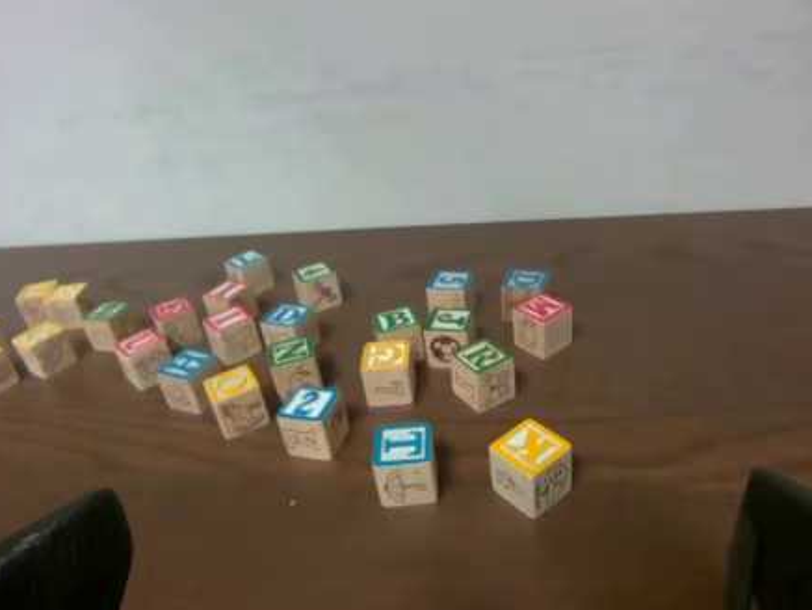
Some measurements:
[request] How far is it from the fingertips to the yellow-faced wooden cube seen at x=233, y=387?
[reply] 30.0 centimetres
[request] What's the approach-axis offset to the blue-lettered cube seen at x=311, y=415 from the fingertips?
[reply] 21.2 centimetres
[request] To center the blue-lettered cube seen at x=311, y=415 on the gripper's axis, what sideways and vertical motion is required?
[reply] left by 6.2 centimetres and down by 11.9 centimetres
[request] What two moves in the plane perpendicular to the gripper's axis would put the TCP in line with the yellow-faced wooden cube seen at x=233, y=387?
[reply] left by 11.7 centimetres and down by 12.3 centimetres
